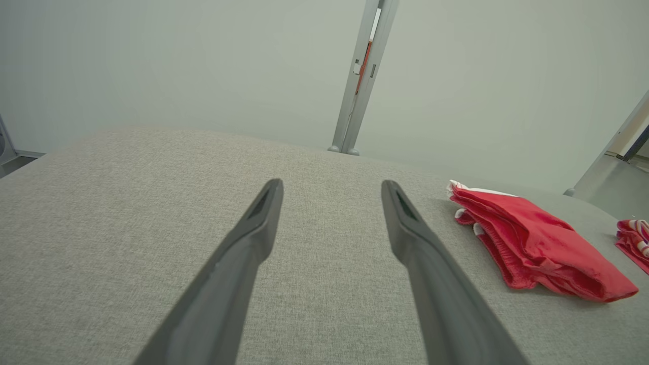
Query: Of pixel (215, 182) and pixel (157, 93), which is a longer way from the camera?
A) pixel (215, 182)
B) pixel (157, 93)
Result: B
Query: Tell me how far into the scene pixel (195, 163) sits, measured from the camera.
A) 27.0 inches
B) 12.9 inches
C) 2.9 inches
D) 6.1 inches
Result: B
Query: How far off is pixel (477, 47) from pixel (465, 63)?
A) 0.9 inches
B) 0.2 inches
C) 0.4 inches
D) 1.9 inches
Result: D
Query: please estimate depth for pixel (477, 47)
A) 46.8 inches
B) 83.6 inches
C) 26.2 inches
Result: C
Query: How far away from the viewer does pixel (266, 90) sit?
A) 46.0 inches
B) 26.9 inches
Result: B
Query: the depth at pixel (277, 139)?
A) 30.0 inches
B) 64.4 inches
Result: A
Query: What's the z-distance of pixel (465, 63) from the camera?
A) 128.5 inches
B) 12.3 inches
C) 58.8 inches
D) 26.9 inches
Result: D
